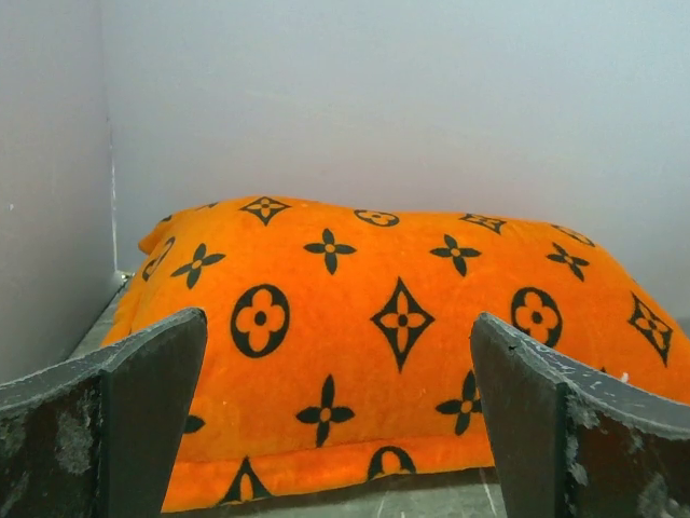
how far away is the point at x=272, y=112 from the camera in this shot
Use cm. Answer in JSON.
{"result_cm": 65.9}

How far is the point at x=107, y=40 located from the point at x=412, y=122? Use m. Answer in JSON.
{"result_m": 0.422}

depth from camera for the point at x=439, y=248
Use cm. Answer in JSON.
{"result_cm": 48.2}

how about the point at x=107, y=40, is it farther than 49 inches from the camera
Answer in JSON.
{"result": false}

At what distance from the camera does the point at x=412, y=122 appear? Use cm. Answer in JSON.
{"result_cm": 66.3}

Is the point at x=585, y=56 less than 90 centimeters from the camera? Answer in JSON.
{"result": true}

